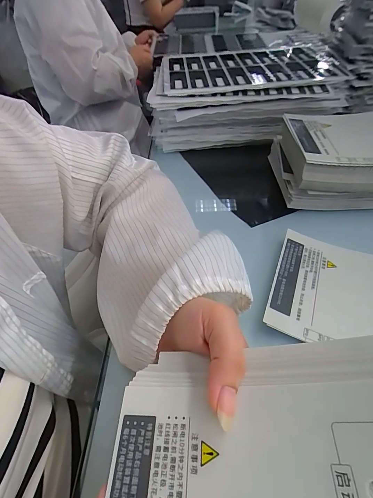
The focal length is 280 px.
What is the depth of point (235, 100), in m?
0.446
